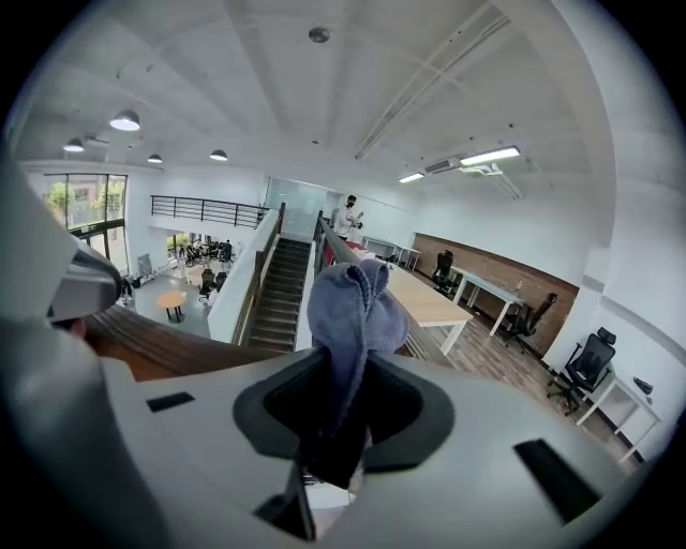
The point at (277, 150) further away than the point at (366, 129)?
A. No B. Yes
B
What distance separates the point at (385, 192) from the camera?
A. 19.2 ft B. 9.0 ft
A
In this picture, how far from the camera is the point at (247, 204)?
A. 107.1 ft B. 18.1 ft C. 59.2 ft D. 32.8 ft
B
